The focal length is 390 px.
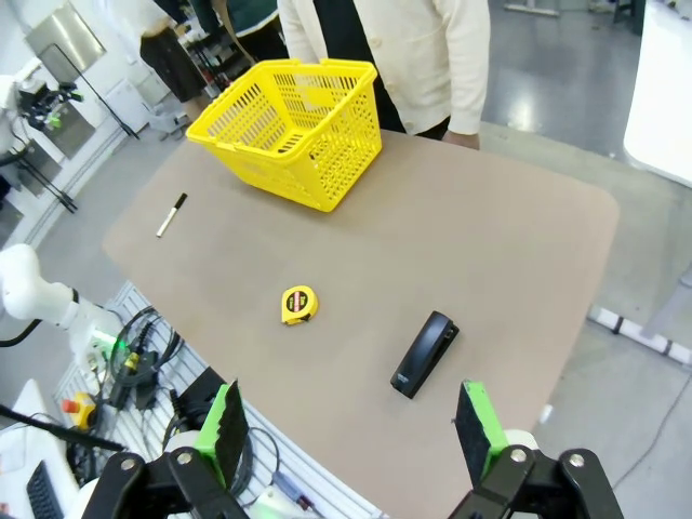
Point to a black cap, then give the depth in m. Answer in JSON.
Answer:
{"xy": [182, 200], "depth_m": 0.953}

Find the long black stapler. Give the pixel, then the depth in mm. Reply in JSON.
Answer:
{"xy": [424, 354], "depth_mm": 488}

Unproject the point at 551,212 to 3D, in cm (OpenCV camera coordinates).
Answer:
(33.2, -9.2, 57.0)

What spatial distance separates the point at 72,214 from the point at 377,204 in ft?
13.213

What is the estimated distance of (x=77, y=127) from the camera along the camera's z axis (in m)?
3.368

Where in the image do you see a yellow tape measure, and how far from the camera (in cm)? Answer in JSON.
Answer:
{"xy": [297, 305], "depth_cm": 62.9}

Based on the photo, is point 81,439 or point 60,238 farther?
point 60,238

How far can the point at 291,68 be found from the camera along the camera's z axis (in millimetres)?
751

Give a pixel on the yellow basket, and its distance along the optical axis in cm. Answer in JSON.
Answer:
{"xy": [291, 130], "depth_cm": 91.0}

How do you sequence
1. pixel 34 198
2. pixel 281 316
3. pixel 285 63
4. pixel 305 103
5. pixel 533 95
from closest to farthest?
pixel 281 316, pixel 285 63, pixel 305 103, pixel 533 95, pixel 34 198

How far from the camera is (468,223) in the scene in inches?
24.27

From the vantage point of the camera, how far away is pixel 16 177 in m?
2.980

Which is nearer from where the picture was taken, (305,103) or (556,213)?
(556,213)

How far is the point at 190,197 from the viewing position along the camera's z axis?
94.9cm

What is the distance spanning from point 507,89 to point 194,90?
196.1 centimetres

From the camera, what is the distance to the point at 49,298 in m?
0.769

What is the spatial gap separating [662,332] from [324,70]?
1465 millimetres

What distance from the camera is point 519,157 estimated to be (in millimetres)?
1810

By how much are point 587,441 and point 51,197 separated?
4877 mm

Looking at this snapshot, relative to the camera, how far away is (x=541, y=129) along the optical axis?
1862mm

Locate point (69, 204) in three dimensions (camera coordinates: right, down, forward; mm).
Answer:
(-2939, -685, 3414)
